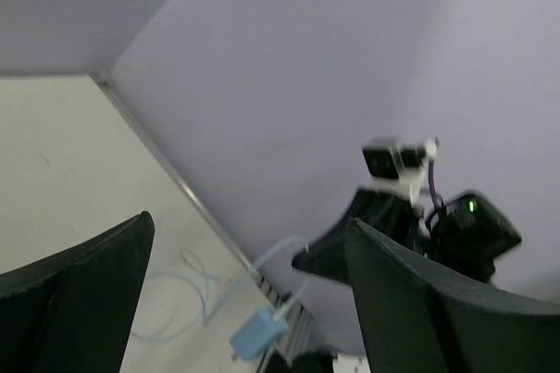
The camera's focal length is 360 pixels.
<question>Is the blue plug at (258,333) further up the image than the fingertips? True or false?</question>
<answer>false</answer>
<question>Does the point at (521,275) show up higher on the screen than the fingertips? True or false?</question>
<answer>false</answer>
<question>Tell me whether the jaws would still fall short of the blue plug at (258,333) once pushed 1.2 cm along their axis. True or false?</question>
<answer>true</answer>
